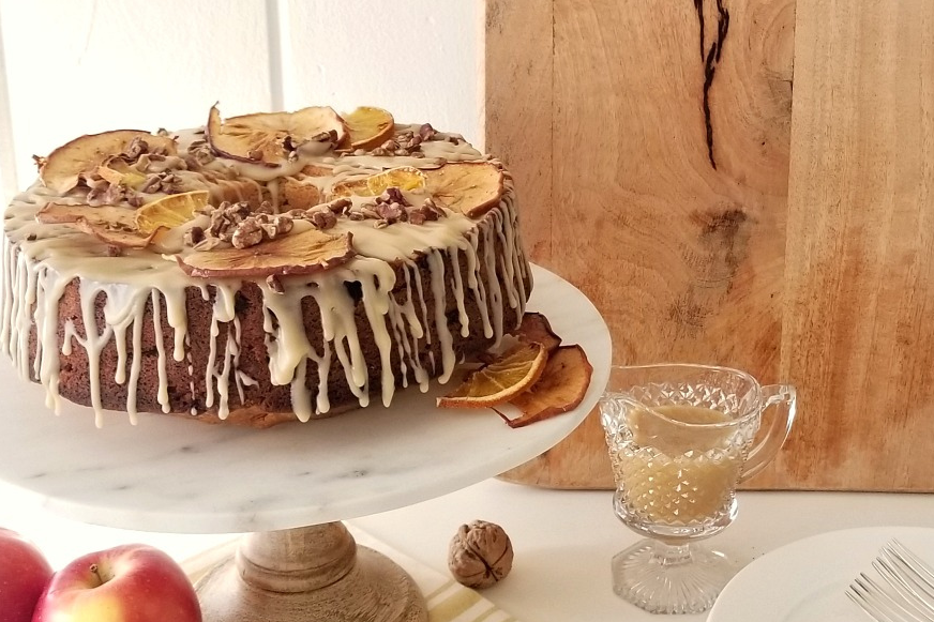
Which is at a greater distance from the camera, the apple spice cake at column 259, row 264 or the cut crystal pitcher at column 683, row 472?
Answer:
The cut crystal pitcher
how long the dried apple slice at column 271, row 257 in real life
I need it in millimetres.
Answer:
Around 71 mm
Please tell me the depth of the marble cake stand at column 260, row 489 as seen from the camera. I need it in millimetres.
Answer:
Around 734 mm
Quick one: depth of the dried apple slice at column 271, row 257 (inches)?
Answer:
Around 29.6 in
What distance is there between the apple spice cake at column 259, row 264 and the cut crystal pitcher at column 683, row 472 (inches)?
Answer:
Around 9.0 in
